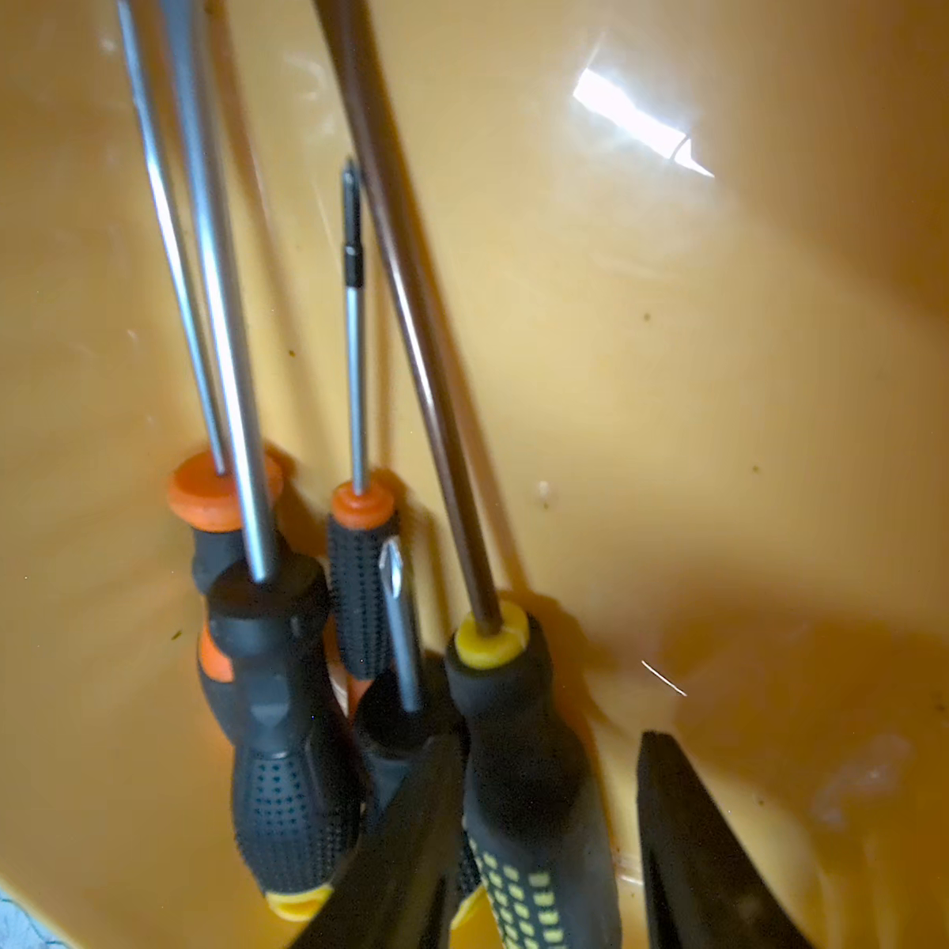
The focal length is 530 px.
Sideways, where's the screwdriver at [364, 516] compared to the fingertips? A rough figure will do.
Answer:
left by 3 cm
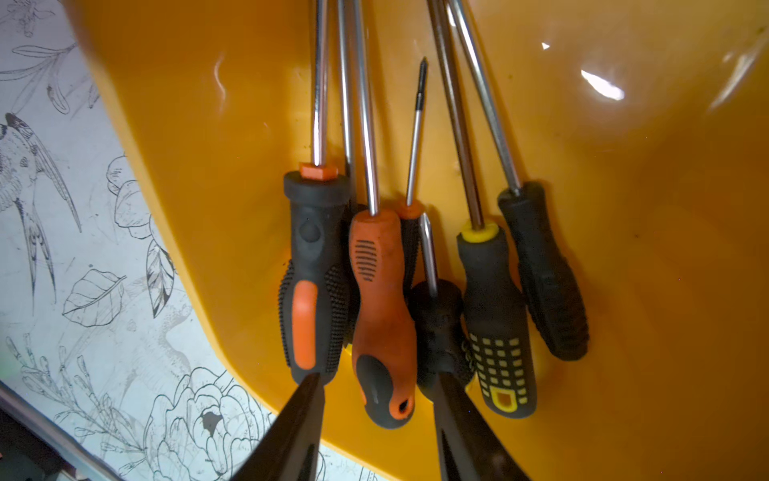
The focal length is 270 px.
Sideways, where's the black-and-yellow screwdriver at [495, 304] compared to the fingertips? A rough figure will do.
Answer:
right by 5 cm
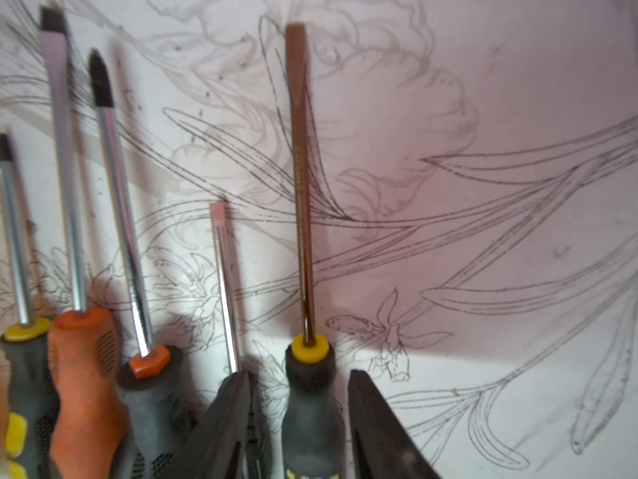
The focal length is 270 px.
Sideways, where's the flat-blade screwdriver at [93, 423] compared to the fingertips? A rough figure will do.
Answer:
left by 9 cm
